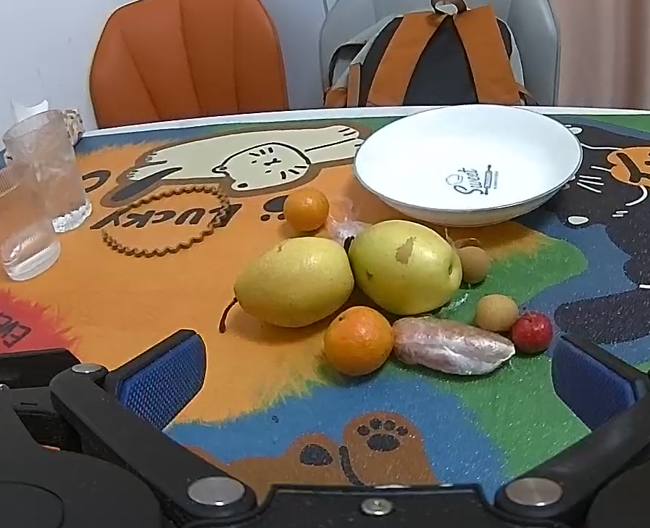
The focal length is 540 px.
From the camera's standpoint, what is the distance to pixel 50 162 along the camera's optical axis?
1.753 feet

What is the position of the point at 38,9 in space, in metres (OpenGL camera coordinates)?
(-0.660, 0.543, -0.993)

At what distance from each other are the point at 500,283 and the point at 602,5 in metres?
1.45

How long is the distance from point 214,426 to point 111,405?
26.6cm

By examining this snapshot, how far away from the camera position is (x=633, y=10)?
134.2 centimetres

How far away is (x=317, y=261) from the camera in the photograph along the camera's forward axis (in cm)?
36.1

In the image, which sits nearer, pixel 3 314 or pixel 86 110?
pixel 3 314

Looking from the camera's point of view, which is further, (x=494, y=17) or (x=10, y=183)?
(x=494, y=17)

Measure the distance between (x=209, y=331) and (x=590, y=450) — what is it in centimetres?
36.2

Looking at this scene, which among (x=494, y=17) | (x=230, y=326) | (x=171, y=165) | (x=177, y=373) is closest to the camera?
(x=177, y=373)

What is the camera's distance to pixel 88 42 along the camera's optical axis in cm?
115.5

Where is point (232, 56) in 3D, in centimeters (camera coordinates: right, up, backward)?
(-22.9, 49.3, -122.1)

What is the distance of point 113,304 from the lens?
0.45 meters

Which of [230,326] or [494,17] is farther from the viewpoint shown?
[494,17]

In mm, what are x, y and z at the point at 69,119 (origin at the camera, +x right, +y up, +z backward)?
(-434, 229, -811)

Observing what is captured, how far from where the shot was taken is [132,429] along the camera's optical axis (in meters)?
0.07

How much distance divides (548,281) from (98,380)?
0.35 m

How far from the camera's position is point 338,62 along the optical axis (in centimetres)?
99.4

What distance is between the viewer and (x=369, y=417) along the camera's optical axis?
1.038 feet

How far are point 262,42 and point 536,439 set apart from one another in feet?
3.68

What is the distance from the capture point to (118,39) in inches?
47.01

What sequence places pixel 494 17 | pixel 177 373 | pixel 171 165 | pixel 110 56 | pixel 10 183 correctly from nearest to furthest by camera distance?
pixel 177 373, pixel 10 183, pixel 171 165, pixel 494 17, pixel 110 56

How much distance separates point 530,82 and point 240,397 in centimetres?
76.0
